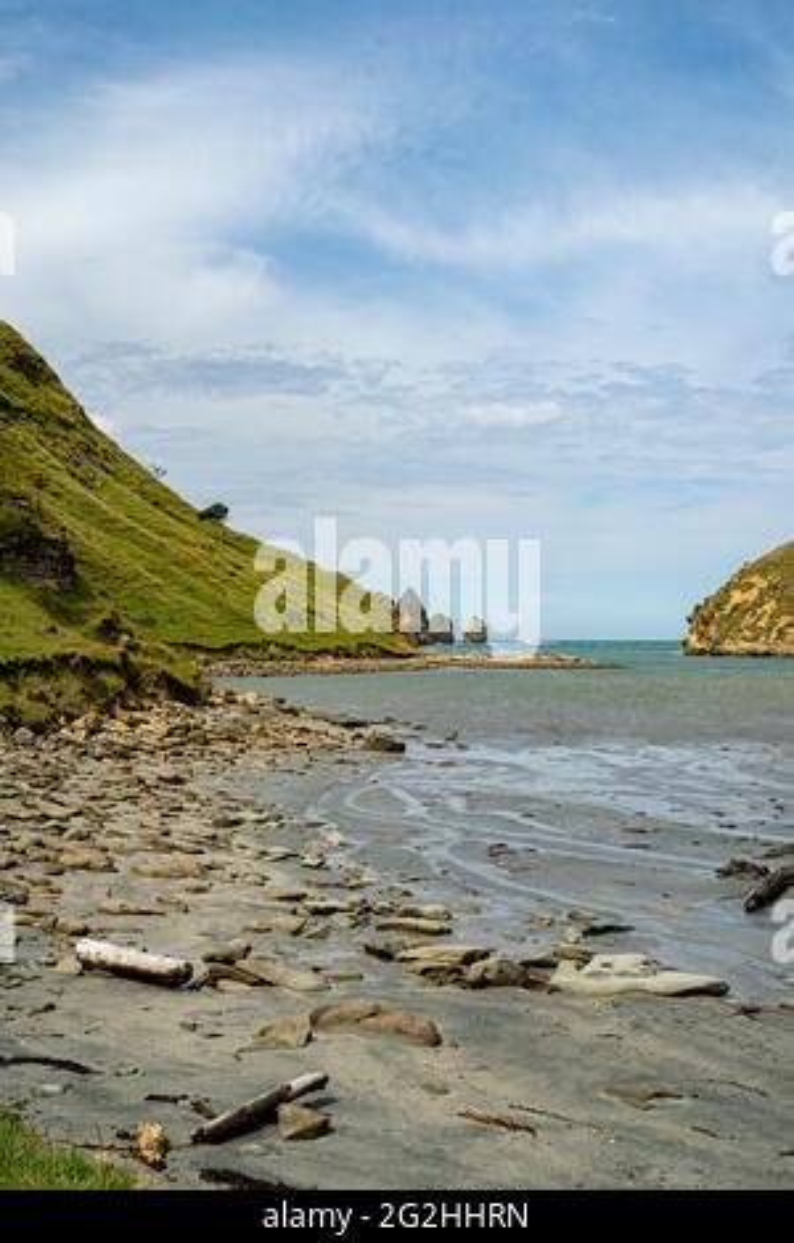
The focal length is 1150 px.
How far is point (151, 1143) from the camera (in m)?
7.039
